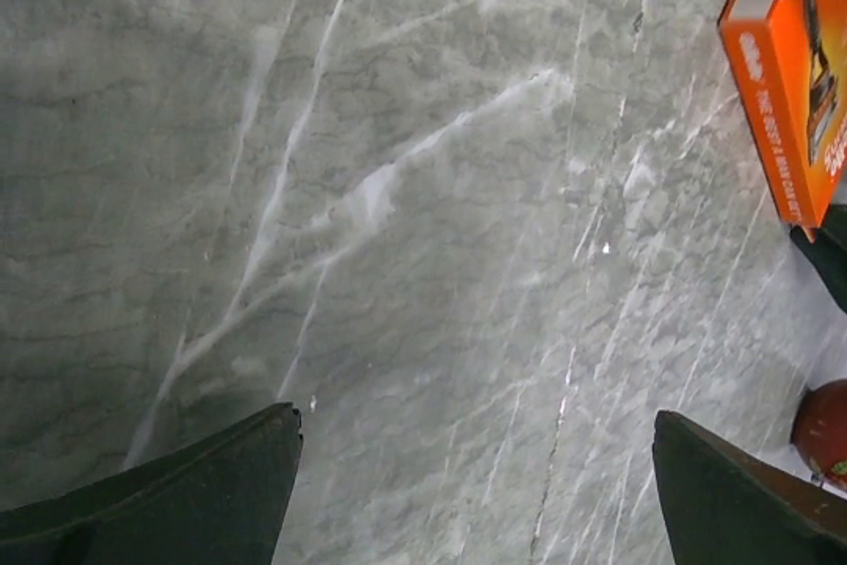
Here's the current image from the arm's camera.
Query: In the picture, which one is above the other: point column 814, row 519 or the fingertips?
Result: The fingertips appear above point column 814, row 519 in the picture.
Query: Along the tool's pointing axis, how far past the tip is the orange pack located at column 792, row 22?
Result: 0.217 m more.
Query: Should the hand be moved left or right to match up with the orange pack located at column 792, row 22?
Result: My answer: right.
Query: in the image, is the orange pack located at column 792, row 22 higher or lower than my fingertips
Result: The orange pack located at column 792, row 22 is higher in the image.
